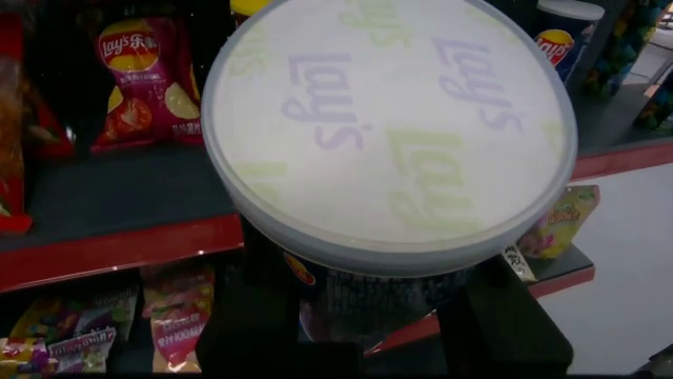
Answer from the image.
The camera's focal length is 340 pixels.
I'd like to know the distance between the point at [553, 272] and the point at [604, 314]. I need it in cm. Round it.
80 cm
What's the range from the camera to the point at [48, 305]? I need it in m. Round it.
0.68 m
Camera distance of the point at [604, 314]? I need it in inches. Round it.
56 in
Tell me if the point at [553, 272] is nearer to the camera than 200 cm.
yes
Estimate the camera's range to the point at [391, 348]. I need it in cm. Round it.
77 cm
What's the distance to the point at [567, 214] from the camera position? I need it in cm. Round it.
86 cm
